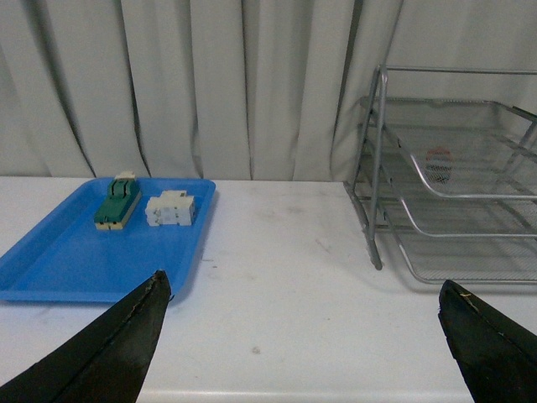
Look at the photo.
The green-and-beige block: how wide? I need it in mm. Number only. Answer: 54
